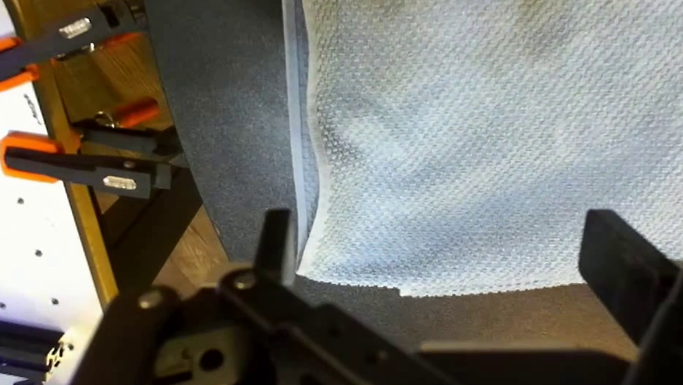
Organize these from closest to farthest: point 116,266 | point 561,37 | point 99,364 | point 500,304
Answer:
1. point 99,364
2. point 561,37
3. point 500,304
4. point 116,266

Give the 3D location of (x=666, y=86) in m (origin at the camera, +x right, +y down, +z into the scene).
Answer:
(0.186, -0.061, 0.305)

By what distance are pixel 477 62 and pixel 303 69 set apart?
99 mm

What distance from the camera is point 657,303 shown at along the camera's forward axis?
0.412 feet

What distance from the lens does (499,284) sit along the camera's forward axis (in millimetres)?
348

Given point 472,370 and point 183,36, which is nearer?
point 472,370

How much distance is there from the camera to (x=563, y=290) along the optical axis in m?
0.36

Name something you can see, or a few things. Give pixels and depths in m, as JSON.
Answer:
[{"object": "folded blue cloth", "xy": [512, 128], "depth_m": 0.314}]

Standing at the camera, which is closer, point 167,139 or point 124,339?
point 124,339

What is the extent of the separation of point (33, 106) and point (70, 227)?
8.3cm

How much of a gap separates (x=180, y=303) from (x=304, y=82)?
0.22m

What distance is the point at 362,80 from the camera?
1.004 feet

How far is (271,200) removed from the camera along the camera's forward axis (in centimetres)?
33.9

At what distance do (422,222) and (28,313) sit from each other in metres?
0.29

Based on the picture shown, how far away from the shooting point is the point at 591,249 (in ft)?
0.51

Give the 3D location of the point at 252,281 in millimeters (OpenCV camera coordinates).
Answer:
(-19, 19, 116)

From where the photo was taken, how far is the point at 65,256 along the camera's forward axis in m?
0.37

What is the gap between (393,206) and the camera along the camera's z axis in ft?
1.09
